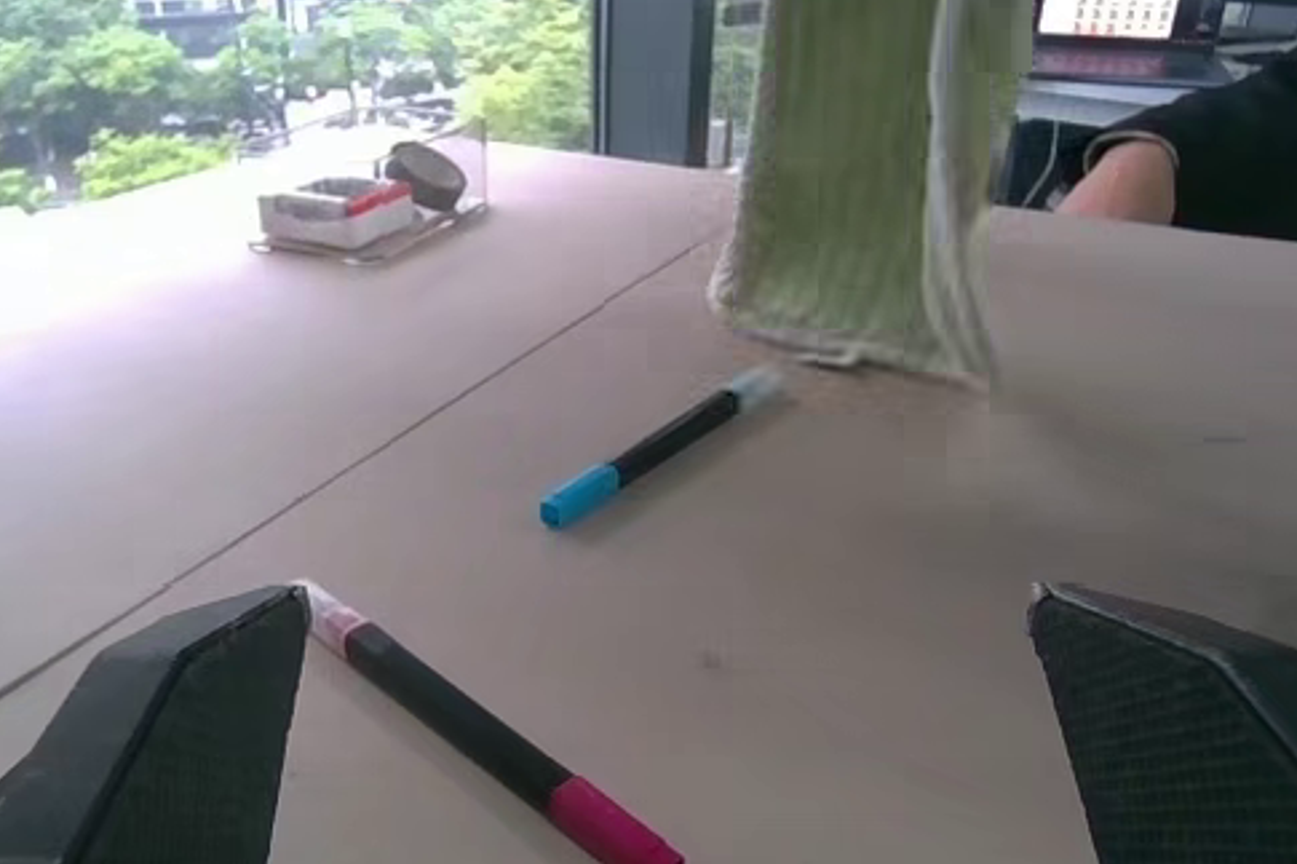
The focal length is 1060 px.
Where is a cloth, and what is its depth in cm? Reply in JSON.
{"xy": [843, 268], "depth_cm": 41.2}
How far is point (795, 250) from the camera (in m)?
0.414
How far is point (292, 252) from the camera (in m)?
0.592
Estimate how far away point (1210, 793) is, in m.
0.074
